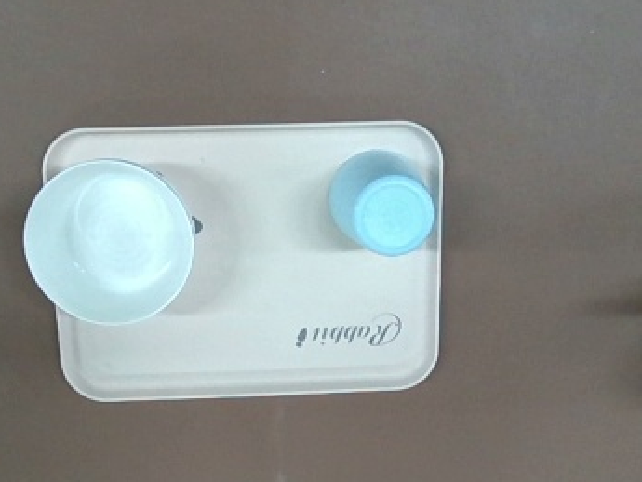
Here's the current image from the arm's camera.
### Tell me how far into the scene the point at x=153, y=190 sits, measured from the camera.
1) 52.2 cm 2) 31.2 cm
1)

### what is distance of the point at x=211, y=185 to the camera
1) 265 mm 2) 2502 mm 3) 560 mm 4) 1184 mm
3)

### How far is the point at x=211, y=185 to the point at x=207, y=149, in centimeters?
2.7 cm.

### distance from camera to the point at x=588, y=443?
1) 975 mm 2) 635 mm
2)

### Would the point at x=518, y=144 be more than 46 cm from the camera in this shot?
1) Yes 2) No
1)

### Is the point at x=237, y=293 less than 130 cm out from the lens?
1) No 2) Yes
2)

